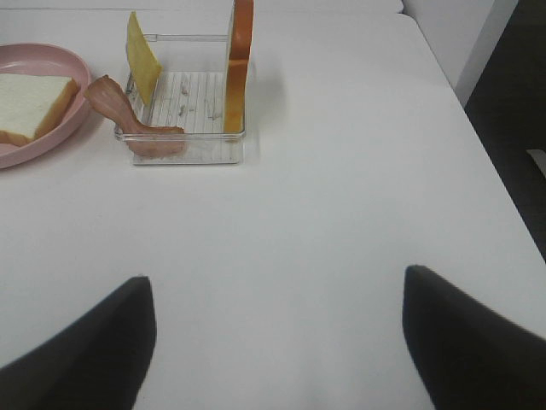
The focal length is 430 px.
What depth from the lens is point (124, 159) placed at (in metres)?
0.470

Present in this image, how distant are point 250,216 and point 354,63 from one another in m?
0.300

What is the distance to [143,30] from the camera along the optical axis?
24.88 inches

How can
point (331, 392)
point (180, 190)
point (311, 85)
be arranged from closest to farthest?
point (331, 392), point (180, 190), point (311, 85)

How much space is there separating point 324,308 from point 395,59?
15.69 inches

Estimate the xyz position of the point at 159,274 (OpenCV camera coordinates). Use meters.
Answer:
(-0.101, 0.076, 0.380)

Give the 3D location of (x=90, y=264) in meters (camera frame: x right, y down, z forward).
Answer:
(-0.163, 0.067, 0.385)

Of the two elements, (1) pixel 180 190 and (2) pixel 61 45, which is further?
(2) pixel 61 45

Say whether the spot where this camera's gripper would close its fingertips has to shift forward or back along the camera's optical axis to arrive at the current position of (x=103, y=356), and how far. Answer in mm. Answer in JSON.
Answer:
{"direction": "back", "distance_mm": 33}

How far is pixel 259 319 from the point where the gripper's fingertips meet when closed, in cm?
24.8

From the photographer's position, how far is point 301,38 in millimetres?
635

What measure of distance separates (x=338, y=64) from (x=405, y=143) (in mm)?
169

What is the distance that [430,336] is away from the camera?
0.103 m

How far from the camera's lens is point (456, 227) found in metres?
0.424

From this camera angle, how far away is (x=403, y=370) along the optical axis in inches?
13.12

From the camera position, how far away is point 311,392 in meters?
0.320

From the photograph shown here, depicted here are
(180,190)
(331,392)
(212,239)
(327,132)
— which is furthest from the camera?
(327,132)

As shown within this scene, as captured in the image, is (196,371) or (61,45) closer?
(196,371)

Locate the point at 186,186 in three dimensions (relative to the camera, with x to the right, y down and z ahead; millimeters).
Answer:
(-91, -3, 447)

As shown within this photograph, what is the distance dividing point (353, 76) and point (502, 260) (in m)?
0.301

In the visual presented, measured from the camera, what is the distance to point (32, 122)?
0.463 meters

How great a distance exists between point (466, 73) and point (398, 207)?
0.742ft

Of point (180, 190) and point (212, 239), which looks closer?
point (212, 239)

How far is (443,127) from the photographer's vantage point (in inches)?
20.44

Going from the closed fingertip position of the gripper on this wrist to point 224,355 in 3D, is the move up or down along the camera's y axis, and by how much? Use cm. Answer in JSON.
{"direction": "down", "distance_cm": 9.9}

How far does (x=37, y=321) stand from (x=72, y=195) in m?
0.133

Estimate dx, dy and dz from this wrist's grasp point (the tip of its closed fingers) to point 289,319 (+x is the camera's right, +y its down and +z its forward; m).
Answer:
(0.014, 0.077, 0.236)
